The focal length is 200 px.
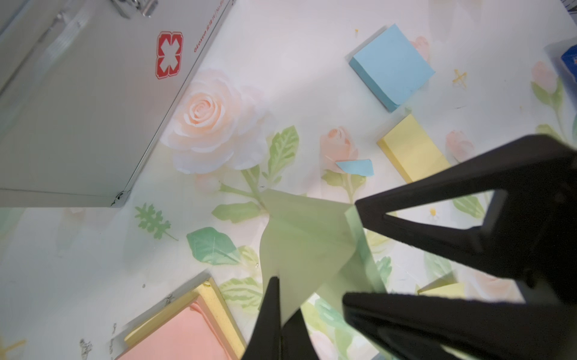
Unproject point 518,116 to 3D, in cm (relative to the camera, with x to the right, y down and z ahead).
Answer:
(32.3, -7.3, 27.6)

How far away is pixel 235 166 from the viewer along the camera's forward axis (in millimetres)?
211

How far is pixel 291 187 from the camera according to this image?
0.216 m

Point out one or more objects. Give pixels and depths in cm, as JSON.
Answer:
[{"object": "tabletop", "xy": [312, 62], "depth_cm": 24.2}]

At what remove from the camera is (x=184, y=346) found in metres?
0.163

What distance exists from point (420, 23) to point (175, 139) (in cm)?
34.5

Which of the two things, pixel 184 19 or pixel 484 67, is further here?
pixel 484 67

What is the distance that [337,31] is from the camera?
0.254 m

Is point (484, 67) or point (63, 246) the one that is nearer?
point (63, 246)

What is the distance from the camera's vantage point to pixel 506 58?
0.947 ft

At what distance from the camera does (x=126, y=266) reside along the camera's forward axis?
0.602ft

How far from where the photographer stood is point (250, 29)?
0.237 m

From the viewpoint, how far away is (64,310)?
0.565 ft

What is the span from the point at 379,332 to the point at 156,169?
211 mm

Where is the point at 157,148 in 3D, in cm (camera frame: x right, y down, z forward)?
(-12.4, -2.4, 20.2)

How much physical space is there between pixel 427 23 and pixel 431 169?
19.5 cm

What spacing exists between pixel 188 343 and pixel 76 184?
0.455 feet

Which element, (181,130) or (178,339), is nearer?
(178,339)
